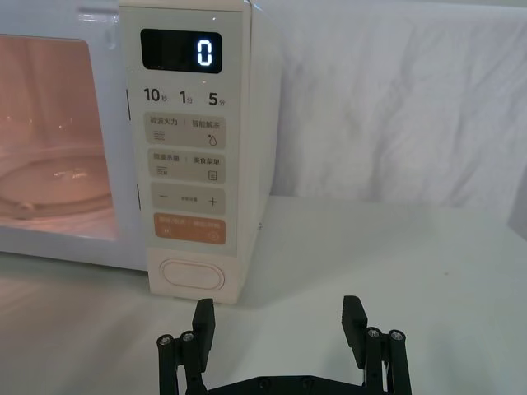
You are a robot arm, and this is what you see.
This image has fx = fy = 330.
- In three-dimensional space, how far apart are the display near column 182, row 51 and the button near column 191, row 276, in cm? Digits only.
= 17.7
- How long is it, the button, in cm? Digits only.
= 5.7
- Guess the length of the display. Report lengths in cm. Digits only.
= 5.2
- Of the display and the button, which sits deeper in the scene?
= button
